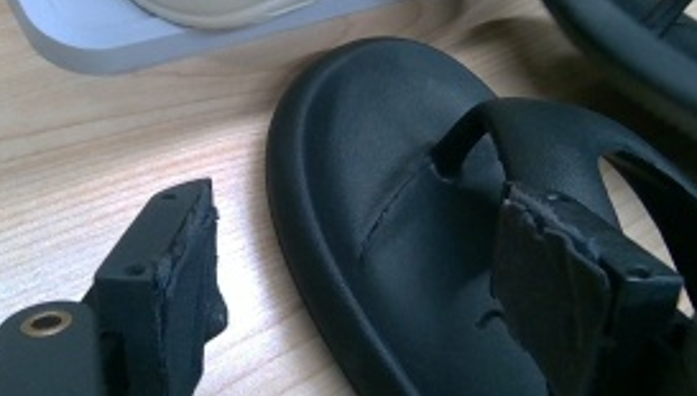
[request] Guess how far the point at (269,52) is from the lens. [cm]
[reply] That's 21.5 centimetres.
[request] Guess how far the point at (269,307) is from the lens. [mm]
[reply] The point at (269,307) sits about 165 millimetres away.
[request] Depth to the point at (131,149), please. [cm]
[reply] The point at (131,149) sits about 17.3 centimetres away.
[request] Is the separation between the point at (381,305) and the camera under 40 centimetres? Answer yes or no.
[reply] Yes.
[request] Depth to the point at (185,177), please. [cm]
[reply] 17.6 centimetres or so.
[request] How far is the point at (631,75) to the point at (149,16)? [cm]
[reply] 19.4 centimetres or so.
